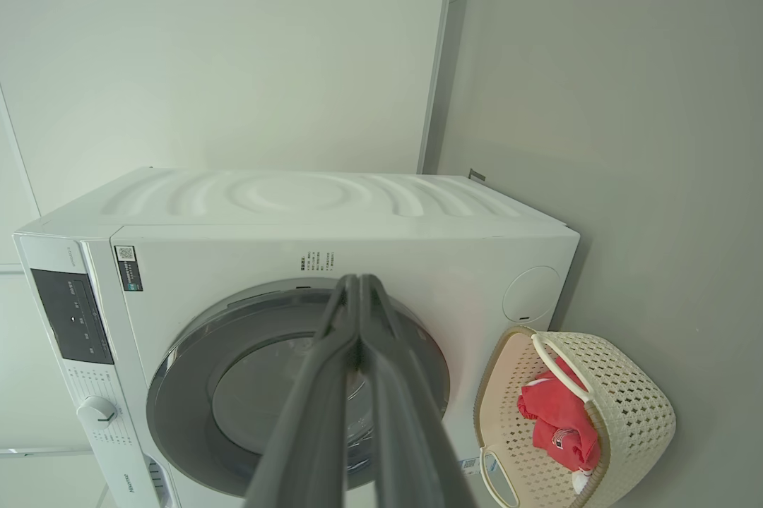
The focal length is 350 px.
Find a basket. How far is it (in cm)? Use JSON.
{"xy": [627, 404], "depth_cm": 35.8}
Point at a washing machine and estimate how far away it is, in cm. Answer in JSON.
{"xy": [185, 265], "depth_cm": 40.7}
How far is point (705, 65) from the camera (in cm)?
36.0
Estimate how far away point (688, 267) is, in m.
0.39
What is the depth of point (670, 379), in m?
0.40
